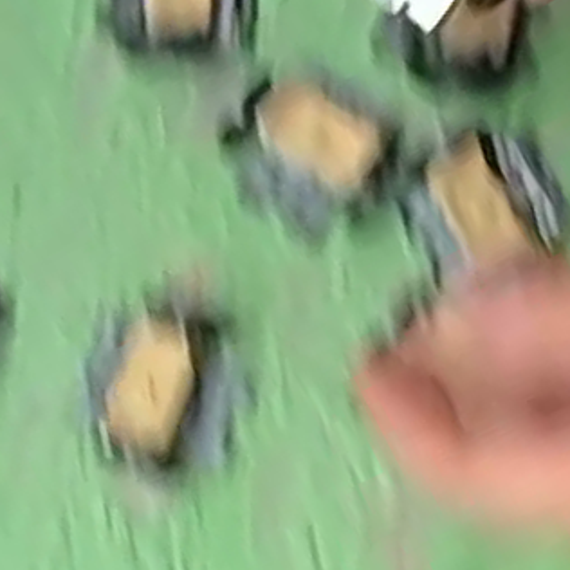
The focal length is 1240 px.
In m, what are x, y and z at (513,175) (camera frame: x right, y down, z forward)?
(0.065, -0.031, 0.362)

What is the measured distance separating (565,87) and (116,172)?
0.14 metres

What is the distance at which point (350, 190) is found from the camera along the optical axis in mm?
351

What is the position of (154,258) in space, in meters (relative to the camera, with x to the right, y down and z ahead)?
(-0.039, -0.008, 0.366)

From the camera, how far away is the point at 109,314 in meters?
0.36

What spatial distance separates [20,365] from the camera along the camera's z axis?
1.157 feet

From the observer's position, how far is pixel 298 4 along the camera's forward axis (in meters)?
0.38

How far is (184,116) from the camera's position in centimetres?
37.5

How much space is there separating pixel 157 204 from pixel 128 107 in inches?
1.24

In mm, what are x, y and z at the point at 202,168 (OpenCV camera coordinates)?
(-25, -35, 374)

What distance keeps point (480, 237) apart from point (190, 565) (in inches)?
4.84

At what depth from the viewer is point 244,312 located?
35.8cm

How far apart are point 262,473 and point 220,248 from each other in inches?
2.65

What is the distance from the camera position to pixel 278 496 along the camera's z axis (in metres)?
0.35

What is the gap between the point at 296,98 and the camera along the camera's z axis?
354 millimetres

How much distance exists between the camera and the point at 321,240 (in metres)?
0.37

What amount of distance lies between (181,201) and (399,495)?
107mm
